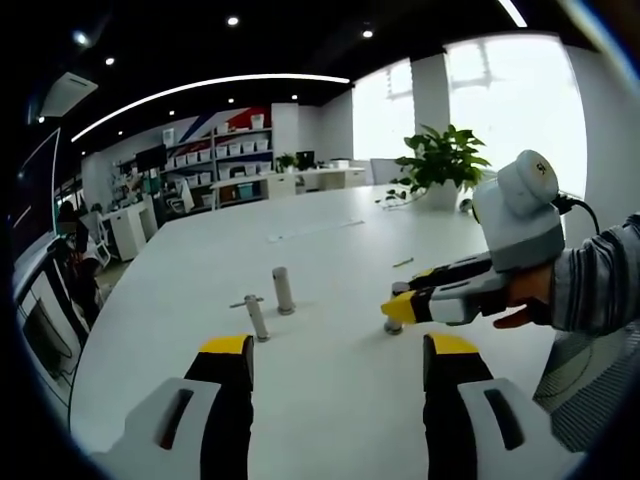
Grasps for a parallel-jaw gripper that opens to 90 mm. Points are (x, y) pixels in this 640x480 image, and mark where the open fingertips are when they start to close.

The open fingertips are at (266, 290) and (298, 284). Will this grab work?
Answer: Yes

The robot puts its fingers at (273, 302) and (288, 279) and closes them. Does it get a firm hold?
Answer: Yes

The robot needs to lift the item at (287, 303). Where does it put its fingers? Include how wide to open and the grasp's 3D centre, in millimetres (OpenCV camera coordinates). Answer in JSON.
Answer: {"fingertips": [[267, 293], [298, 288]], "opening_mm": 41, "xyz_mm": [-65, 61, 267]}

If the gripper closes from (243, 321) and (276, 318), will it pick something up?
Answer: Yes

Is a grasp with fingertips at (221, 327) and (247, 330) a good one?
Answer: No

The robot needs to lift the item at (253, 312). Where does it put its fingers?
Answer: [[246, 316], [272, 320]]

